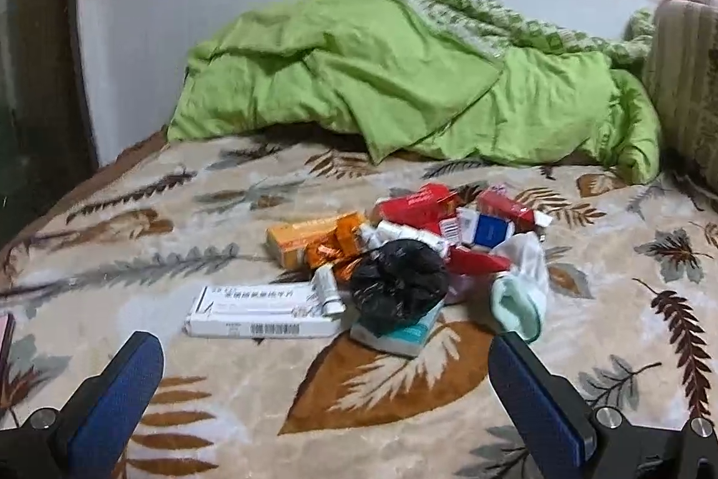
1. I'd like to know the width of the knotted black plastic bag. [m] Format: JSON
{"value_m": 0.070}
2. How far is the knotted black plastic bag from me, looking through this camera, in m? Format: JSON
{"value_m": 0.265}
